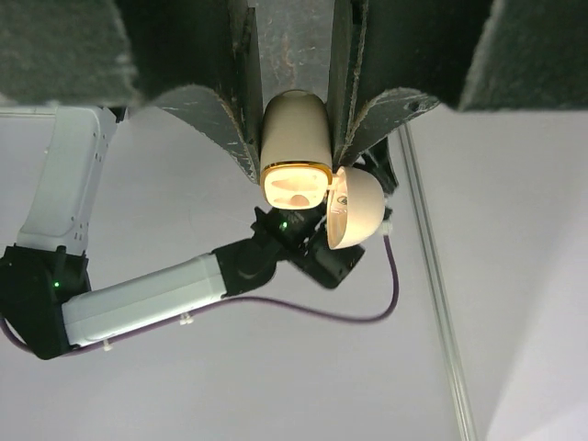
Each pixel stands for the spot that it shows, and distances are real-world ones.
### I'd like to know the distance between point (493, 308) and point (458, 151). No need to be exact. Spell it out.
three hundred eighty-one millimetres

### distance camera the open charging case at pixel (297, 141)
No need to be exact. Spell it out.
one hundred four millimetres

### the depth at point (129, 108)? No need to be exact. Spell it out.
seven hundred ninety-eight millimetres

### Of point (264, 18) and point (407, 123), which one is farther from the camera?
point (407, 123)

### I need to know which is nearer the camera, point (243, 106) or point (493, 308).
point (243, 106)

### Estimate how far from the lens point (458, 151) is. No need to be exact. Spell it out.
eight hundred seventy-eight millimetres

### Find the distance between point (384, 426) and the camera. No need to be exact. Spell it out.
eight hundred twenty-five millimetres

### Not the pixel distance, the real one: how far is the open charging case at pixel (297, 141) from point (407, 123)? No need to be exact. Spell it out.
one thousand twenty millimetres

